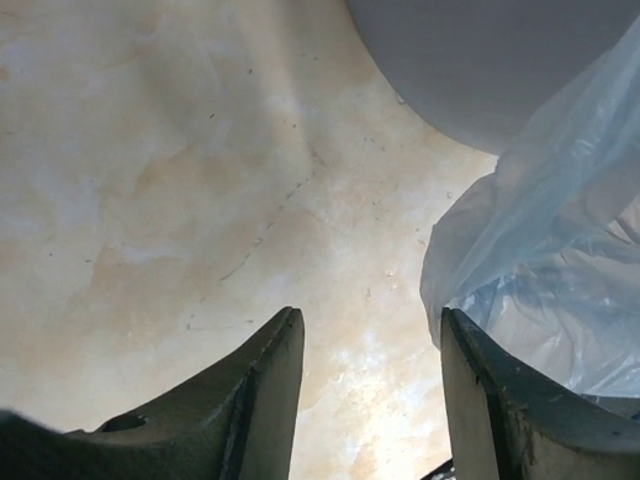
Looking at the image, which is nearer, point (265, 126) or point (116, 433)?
point (116, 433)

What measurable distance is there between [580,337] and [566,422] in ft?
0.34

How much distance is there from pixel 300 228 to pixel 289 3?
74 mm

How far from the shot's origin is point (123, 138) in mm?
161

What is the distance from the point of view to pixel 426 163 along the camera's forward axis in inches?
8.20

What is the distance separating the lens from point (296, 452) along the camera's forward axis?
21.7cm

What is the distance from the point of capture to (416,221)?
8.40 inches

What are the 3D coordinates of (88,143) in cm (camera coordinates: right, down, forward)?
(-6.5, -2.7, 15.7)

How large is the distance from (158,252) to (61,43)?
0.209ft

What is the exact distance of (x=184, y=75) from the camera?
16.3cm

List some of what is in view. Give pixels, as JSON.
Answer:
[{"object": "bin wall", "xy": [492, 41]}]

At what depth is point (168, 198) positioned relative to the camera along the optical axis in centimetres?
17.0

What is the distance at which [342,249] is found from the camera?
0.661 ft

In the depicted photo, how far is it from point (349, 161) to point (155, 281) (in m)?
0.08

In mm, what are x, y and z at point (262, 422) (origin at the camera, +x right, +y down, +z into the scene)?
(-10, 33, 96)

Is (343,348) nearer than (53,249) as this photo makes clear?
No

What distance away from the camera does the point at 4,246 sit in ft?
0.51

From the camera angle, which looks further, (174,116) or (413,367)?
(413,367)
